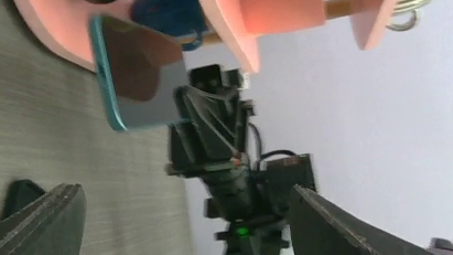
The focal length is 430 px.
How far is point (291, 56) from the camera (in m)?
0.869
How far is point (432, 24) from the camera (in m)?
0.806
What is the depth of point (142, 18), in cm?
62.6
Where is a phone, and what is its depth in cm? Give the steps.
Location: (140, 62)
Edge pixels: (132, 23), (151, 127)
Size in the image = sqrt((151 - 132)^2 + (127 - 23)^2) = 106 px
Real size ≈ 6.9 cm
Distance = focal length * real size / size in the image = 430 * 6.9 / 106 = 28.0 cm
